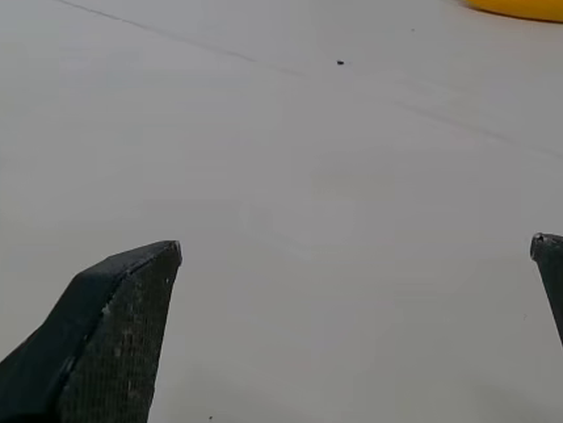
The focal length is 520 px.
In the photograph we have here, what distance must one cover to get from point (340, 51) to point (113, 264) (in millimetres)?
340

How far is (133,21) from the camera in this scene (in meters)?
0.426

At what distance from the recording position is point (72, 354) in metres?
0.063

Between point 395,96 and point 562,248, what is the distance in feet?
0.813

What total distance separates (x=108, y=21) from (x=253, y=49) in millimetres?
130

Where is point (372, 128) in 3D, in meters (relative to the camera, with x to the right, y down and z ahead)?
(0.050, -0.046, 0.285)

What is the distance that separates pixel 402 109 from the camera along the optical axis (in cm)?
30.8

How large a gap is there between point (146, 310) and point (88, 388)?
0.022 m

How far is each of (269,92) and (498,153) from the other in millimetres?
137

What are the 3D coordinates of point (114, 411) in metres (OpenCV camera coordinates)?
(-0.023, 0.027, 0.071)

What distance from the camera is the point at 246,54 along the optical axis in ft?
1.224

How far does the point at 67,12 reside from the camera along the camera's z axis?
0.437m

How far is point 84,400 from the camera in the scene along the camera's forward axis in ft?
0.207

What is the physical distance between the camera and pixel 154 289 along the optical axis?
0.294ft

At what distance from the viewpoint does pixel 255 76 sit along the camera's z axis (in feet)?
1.105

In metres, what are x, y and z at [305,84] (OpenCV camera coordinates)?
(0.015, -0.081, 0.331)

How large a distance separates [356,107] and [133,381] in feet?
0.835

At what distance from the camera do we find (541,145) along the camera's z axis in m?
0.279
